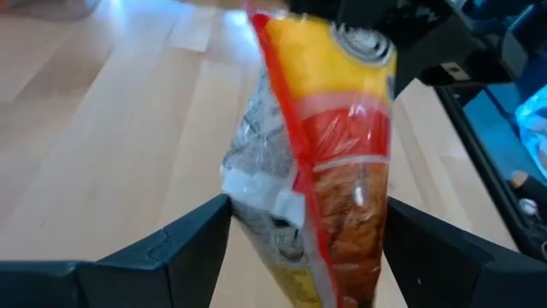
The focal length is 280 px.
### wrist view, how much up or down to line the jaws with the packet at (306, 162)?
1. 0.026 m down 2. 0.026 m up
2

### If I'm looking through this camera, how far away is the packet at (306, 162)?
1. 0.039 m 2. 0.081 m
2

